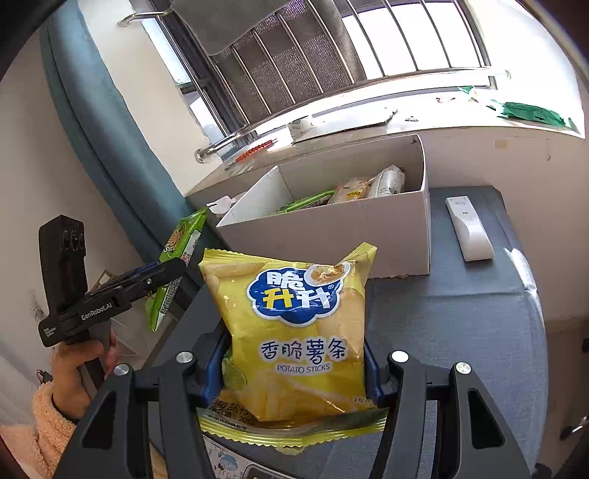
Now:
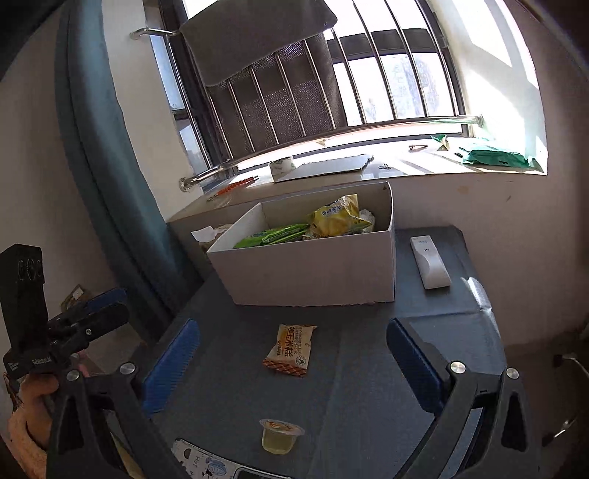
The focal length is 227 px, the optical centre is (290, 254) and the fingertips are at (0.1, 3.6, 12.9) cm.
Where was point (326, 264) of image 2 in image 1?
[351, 232]
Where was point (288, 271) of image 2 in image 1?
[309, 241]
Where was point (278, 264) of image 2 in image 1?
[297, 234]
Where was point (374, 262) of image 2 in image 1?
[405, 228]
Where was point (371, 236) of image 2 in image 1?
[401, 197]
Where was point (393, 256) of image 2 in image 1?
[427, 220]
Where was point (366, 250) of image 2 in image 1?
[397, 214]
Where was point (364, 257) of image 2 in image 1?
[395, 223]
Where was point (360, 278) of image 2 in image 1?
[391, 248]
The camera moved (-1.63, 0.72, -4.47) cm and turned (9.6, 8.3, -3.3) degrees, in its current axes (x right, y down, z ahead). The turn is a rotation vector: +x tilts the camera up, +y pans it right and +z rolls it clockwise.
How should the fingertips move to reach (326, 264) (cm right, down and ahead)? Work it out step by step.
Match in image 1: (351, 232)
Lens distortion: small
With the camera's turn undone = (351, 232) rotated by (-9.6, -8.3, 3.3) degrees = (317, 273)
Disparity in x = 317 - 326 = -9 px, too small to triangulate
Depth by eye: about 30.5 cm
Right of the camera = (x - centre x) * depth / focal length = (326 - 290) * 30.5 / 227 = 4.8 cm
Down from the camera = (y - centre y) * depth / focal length = (264 - 254) * 30.5 / 227 = 1.3 cm
Offset = (right, down, depth) - fingertips = (4.8, 1.3, 30.5) - (0.1, 3.6, 12.9) = (4.7, -2.3, 17.6) cm
Between the fingers? no
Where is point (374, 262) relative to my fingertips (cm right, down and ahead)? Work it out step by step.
Match in image 1: (405, 228)
Lens distortion: too large to triangulate
Depth by eye: about 28.3 cm
Right of the camera: about 11.0 cm
Down from the camera: about 1.1 cm
Offset = (right, down, depth) - fingertips = (11.0, 1.1, 28.3) - (0.1, 3.6, 12.9) = (10.9, -2.5, 15.4) cm
Between the fingers? no
